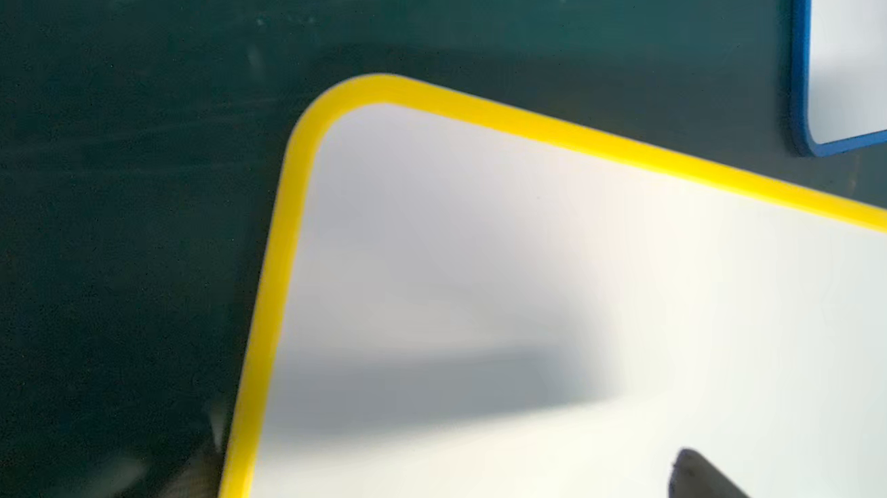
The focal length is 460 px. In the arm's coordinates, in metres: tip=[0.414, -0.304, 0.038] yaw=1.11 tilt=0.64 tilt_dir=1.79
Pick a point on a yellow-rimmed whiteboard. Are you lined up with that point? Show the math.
Yellow-rimmed whiteboard: pixel (443, 299)
Where the gripper would land if lowered straight down: (397, 392)
Offset right in the image: about 0.012 m
Offset up in the image: about 0.021 m
Image right, in the arm's axes = (cos(yaw), sin(yaw)) = (cos(1.11), sin(1.11)) = (0.445, 0.896)
Image up, in the arm's axes = (-sin(yaw), cos(yaw)) = (-0.896, 0.445)
Move = offset right * image right + offset up * image up = 0.012 * (0.445, 0.896) + 0.021 * (-0.896, 0.445) = (-0.013, 0.020) m
Target = tip + move = (0.414, -0.304) + (-0.013, 0.020) = (0.401, -0.284) m
Distance to move = sqrt((-0.013)^2 + 0.020^2) = 0.024 m
Lined up (within 0.02 m)? 0.024 >= 0.02, so no
